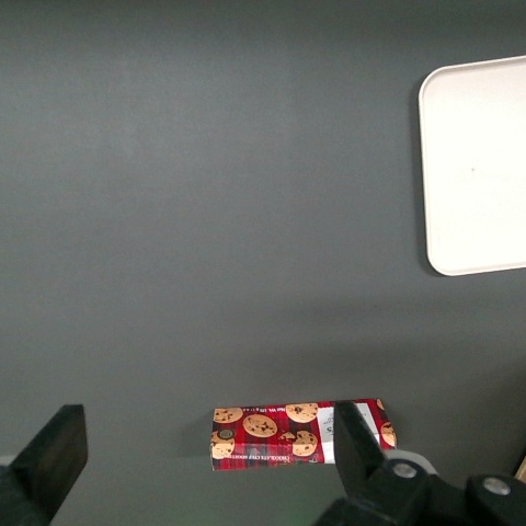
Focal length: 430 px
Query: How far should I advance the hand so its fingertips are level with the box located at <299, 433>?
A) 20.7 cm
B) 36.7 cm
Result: B)
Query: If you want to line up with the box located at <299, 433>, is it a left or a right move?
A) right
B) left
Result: A)
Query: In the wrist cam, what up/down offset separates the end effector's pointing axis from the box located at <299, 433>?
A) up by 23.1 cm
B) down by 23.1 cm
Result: B)
